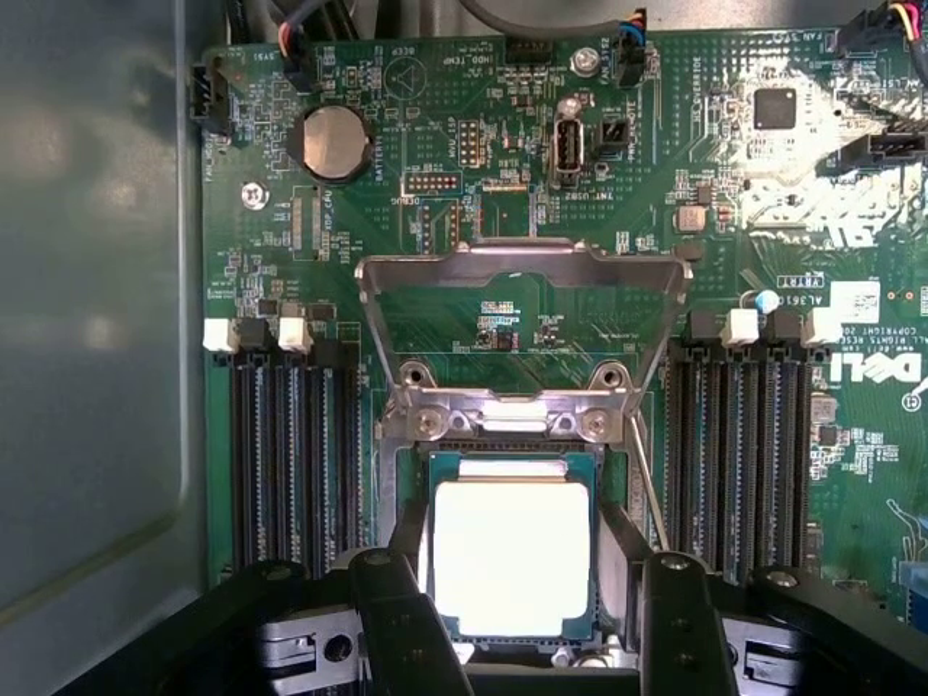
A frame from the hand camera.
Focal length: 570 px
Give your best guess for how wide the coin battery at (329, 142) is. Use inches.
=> Around 1.0 in
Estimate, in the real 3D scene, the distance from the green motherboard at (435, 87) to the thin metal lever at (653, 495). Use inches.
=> Around 5.0 in
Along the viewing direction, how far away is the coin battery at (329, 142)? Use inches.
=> Around 6.2 in
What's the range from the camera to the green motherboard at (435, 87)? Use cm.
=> Around 16.0 cm
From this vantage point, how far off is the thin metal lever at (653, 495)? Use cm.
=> Around 15.3 cm
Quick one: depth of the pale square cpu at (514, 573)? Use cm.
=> Around 14.3 cm
